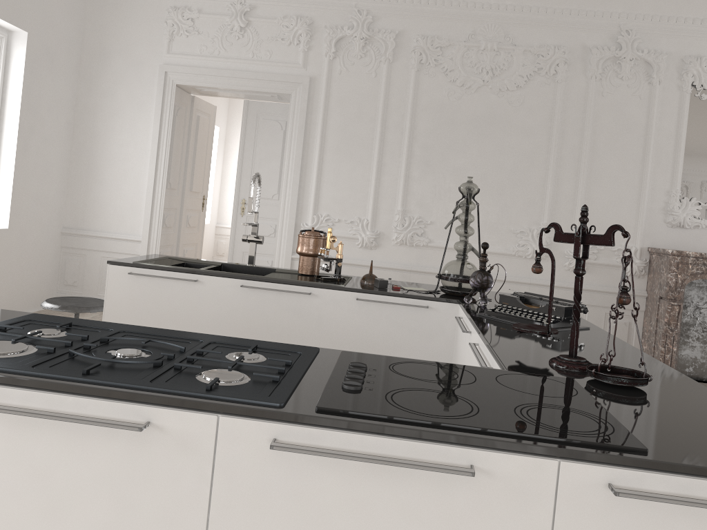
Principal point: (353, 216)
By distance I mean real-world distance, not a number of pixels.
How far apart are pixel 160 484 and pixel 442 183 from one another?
5112mm

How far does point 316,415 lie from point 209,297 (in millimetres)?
2203

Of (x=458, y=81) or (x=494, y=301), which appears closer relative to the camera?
(x=494, y=301)

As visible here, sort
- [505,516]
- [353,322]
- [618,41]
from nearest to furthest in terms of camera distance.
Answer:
1. [505,516]
2. [353,322]
3. [618,41]

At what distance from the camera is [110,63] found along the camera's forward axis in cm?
634

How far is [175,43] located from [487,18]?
10.4 ft

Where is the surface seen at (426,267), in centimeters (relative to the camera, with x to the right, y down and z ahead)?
(72, 51, 606)

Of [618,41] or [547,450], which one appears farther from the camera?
[618,41]

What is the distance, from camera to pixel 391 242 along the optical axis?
609 centimetres

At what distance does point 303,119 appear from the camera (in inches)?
241

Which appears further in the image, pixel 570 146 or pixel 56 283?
pixel 56 283

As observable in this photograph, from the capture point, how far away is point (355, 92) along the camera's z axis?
6.13 m

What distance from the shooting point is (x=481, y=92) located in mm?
6022

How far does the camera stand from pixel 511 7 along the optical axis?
5.97 metres

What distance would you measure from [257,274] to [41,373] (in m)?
2.51

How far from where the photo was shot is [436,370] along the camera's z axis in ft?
5.15

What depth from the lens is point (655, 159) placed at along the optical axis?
5.89 meters

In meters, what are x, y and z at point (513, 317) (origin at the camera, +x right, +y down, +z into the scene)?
(0.67, 0.42, 2.54)

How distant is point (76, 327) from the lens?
65.2 inches

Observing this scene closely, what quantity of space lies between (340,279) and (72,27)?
4.49 meters

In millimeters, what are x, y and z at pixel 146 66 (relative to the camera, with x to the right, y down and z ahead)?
(-2143, -1546, 6305)

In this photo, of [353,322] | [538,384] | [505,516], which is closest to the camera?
[505,516]

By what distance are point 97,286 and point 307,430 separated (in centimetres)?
580
